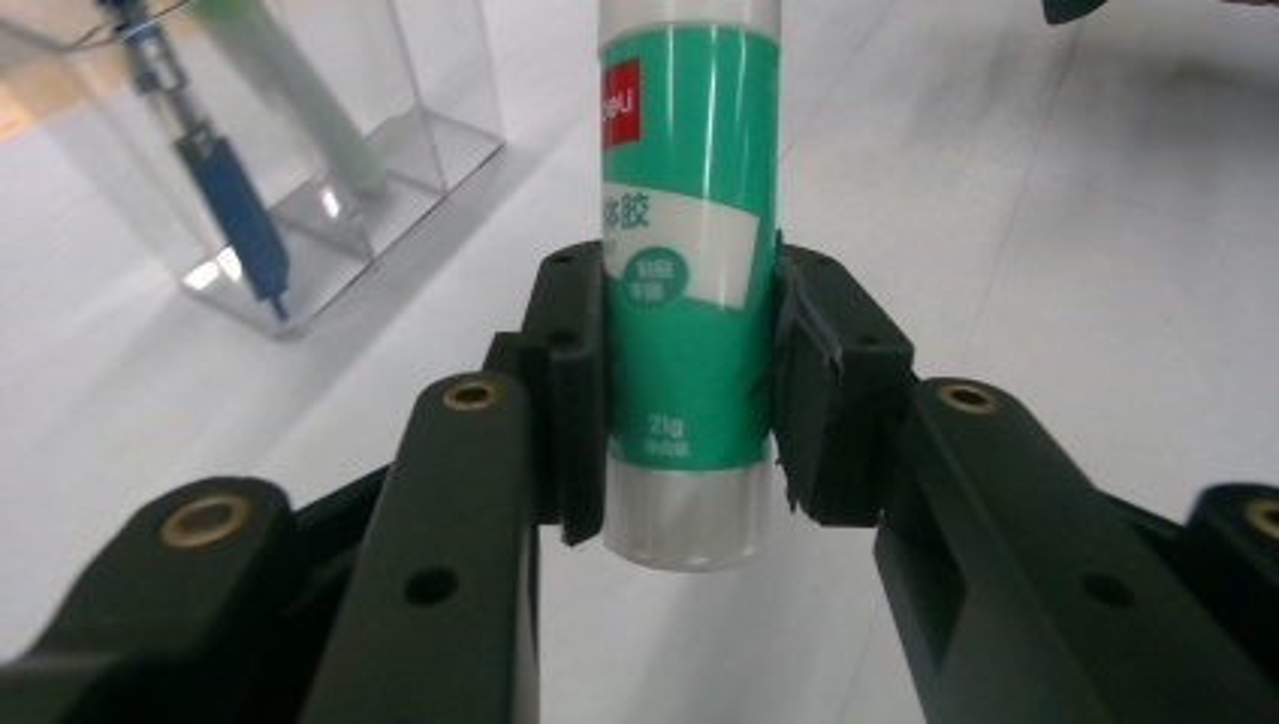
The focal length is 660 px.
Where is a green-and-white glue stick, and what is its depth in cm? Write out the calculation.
Position in the image: (686, 49)
Endpoints: (607, 285), (770, 285)
Size in the image = 770 - 607 = 163 px
True size ≈ 2.3 cm
Distance = focal length × true size / size in the image = 660 × 2.3 / 163 = 9.3 cm
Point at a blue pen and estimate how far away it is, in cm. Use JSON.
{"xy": [161, 82], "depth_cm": 15.2}
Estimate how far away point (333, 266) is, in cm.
22.6
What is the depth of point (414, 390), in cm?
20.7
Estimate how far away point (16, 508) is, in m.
0.185
